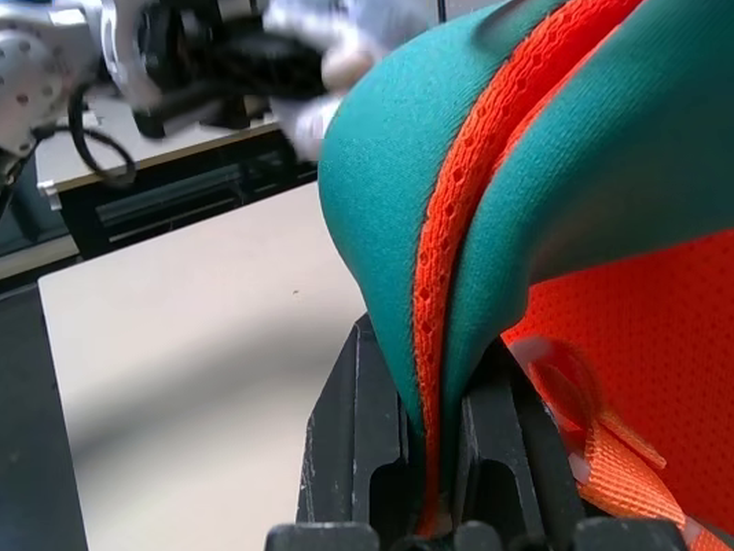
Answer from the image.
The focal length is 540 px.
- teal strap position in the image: x=520, y=169
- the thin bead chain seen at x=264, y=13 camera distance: Thin bead chain not visible
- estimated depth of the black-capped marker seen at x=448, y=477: No black-capped marker in view
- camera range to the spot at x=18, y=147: 0.32 m
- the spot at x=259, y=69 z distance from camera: 0.26 m
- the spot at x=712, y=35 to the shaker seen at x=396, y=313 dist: Not in frame
